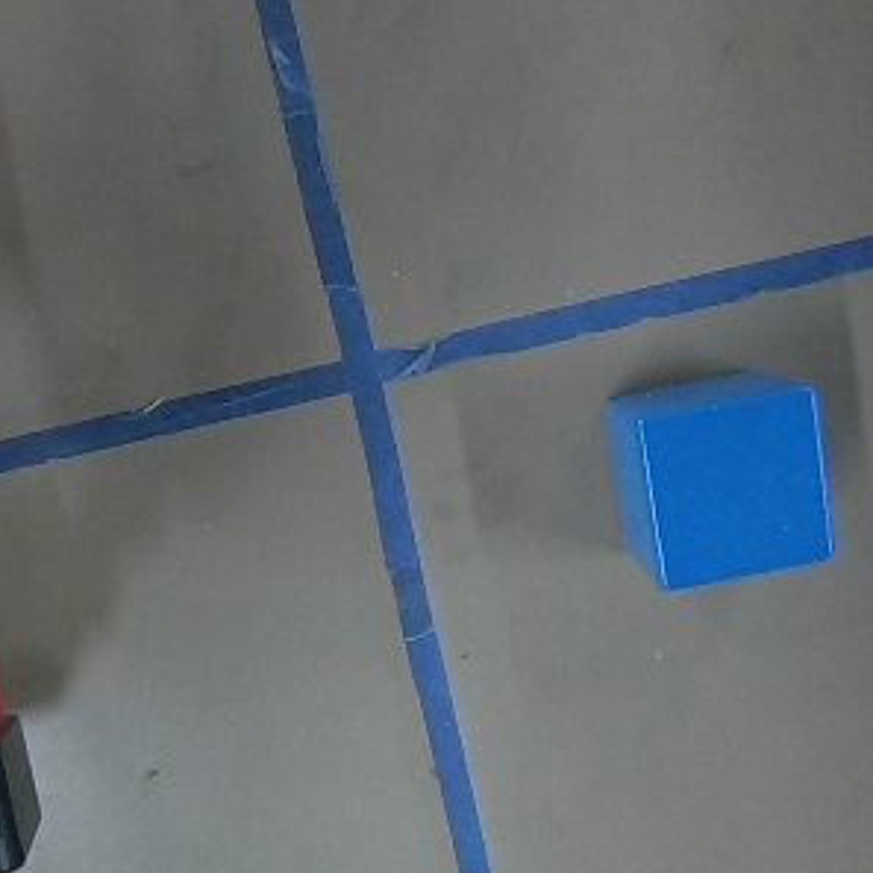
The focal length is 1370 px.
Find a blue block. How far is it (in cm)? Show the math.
Position in the image: (721, 471)
Edge pixels: (617, 494), (824, 465)
Apparent size = √((824 - 617)² + (494 - 465)²) = 209 px
Actual size ≈ 5.9 cm
Distance = focal length × actual size / apparent size = 1370 × 5.9 / 209 = 38.7 cm
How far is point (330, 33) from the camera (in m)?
0.392
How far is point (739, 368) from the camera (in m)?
0.412
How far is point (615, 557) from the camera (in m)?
0.424
